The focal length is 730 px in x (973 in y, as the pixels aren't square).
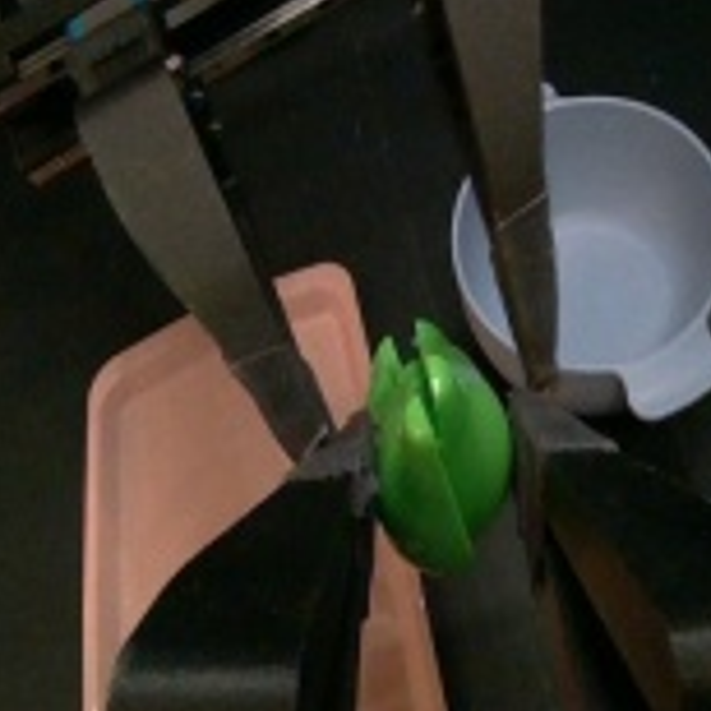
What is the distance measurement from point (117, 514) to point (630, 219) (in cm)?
29.4

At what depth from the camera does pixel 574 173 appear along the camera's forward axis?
0.376 m

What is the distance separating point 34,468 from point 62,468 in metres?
0.020

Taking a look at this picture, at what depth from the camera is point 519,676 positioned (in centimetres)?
29.4

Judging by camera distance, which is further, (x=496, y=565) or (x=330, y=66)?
(x=330, y=66)

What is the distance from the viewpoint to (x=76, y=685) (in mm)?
352

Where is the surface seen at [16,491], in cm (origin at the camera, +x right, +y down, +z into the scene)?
(-19.3, 5.8, 42.7)

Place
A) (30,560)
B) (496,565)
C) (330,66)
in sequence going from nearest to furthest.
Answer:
(496,565) < (30,560) < (330,66)

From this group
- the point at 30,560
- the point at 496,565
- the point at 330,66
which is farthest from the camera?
the point at 330,66

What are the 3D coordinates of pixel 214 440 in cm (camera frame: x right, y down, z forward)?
(-7.6, 3.5, 40.0)

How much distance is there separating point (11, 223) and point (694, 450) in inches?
19.48

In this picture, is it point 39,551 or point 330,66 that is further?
point 330,66

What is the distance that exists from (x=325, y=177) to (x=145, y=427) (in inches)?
6.65

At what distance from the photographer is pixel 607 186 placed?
1.222 ft

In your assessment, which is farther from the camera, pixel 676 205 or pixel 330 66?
pixel 330 66

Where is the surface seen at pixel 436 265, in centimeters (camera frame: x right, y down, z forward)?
(4.7, -3.9, 41.8)

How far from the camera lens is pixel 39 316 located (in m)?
0.500

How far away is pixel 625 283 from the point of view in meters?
0.364

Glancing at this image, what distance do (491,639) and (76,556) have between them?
0.222m

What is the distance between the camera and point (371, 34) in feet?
1.818

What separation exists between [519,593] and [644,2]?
1.110ft

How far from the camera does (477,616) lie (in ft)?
1.022

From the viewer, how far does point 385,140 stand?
0.487 meters
